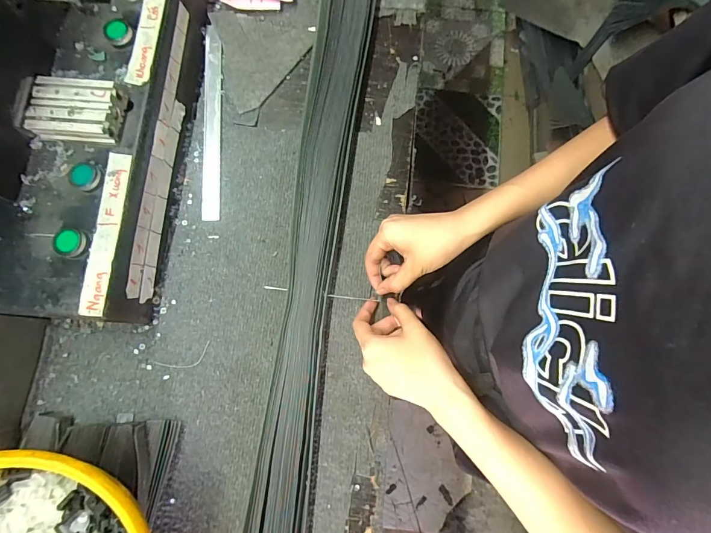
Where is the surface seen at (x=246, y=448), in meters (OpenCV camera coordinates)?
(-0.121, 0.201, 0.415)

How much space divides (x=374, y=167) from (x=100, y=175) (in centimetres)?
30.3

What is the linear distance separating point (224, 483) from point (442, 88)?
1702 millimetres

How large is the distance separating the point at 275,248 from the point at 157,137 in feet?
0.606

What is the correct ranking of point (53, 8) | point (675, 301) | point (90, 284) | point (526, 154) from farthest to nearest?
point (526, 154)
point (53, 8)
point (90, 284)
point (675, 301)

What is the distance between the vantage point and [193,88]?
50.0cm

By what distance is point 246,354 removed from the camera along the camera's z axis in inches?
17.08

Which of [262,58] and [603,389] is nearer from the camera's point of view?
[603,389]

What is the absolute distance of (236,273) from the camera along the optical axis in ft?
1.486

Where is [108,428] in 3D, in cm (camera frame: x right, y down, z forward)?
(-25.1, 16.5, 38.2)

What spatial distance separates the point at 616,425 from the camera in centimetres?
17.7

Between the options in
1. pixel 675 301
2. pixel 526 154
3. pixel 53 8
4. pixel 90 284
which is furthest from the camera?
pixel 526 154

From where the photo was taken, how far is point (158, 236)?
0.441 metres

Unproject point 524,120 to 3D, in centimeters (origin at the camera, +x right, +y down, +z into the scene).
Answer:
(72.1, -62.5, 160.2)

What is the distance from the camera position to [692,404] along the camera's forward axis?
15.2 cm

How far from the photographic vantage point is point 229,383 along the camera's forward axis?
1.406 ft

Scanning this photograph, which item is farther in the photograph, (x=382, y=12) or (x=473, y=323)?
(x=382, y=12)

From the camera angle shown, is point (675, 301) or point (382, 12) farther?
point (382, 12)

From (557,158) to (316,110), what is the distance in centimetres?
28.5

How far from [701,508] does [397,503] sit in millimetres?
1403

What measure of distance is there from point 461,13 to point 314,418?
2000 millimetres

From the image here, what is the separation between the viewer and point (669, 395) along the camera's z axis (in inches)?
6.34

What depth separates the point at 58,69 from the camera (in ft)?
1.368
